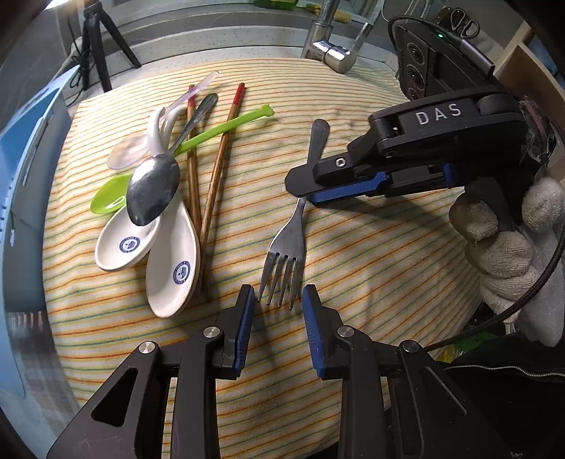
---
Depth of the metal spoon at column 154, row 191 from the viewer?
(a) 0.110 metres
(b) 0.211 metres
a
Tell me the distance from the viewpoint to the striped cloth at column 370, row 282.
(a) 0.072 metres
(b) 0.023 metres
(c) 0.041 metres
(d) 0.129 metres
d
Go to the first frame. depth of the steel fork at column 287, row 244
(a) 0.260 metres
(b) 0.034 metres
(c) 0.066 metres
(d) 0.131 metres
d
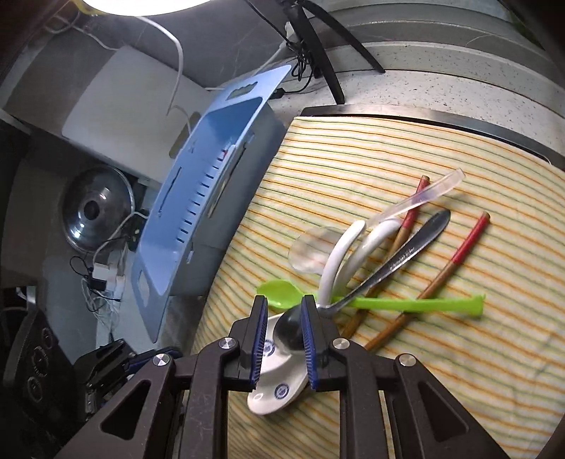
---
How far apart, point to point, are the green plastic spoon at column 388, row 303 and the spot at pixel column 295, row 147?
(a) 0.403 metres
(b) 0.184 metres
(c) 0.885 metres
b
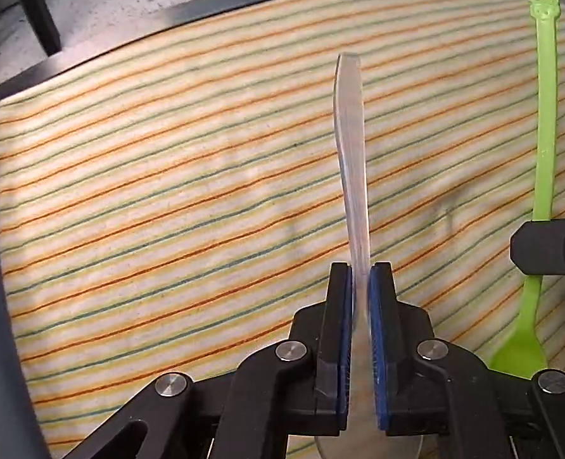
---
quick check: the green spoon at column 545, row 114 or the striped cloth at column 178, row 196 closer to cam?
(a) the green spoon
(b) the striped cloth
a
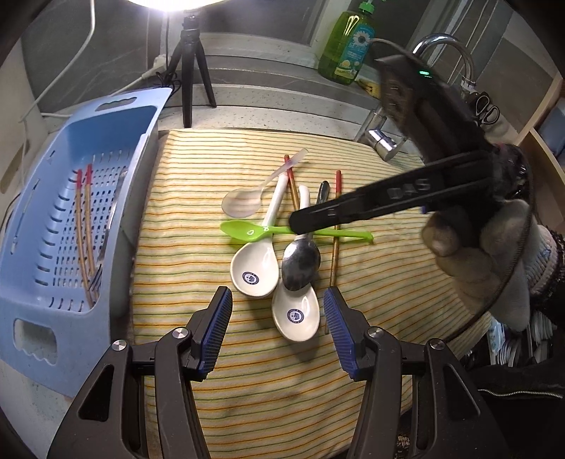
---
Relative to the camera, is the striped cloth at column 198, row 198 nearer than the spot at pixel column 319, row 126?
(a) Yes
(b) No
a
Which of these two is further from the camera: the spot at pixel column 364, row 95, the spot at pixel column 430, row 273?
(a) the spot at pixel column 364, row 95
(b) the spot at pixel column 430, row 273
a
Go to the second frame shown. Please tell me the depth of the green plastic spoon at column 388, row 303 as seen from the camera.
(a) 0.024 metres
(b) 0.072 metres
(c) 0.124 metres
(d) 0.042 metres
c
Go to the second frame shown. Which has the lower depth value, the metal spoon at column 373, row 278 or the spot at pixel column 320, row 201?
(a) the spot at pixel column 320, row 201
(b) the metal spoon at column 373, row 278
b
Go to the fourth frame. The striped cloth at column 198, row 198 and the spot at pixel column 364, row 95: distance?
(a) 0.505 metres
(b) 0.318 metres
a
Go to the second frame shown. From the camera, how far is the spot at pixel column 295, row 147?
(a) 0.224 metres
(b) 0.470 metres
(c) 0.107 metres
a
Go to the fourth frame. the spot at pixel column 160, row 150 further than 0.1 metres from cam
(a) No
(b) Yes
b
